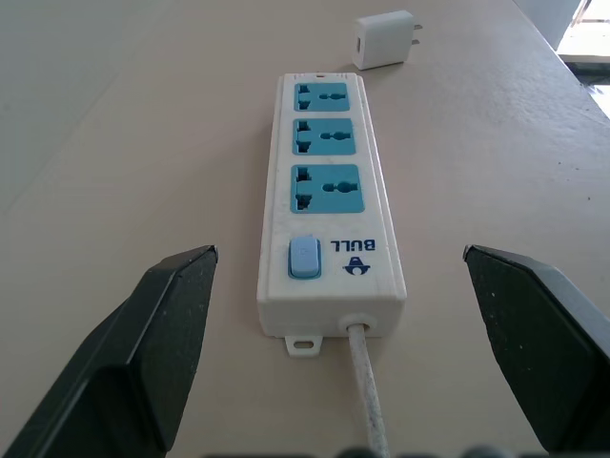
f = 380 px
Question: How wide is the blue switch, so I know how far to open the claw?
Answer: 1.2cm

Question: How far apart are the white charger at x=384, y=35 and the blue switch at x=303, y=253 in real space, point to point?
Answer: 23.2cm

